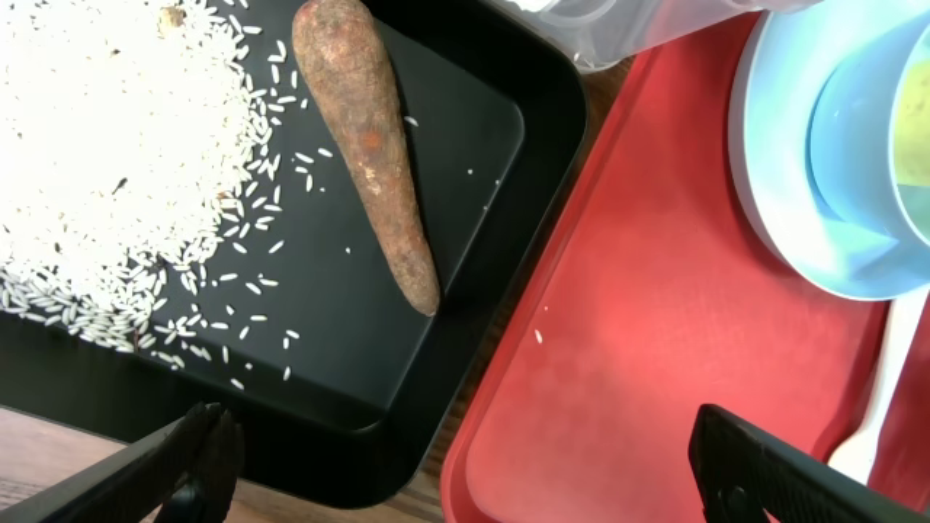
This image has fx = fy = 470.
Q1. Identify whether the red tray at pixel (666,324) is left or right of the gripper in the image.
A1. right

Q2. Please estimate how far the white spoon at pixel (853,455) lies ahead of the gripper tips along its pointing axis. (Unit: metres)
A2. 0.125 metres

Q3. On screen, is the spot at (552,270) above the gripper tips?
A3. yes

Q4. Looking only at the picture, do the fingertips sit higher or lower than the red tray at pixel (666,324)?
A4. lower

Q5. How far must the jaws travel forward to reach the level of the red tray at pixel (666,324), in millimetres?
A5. 132 millimetres

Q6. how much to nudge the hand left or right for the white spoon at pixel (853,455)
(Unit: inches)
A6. 8.9 inches right

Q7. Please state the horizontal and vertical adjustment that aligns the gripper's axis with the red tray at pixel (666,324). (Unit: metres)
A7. 0.103 metres right / 0.062 metres down

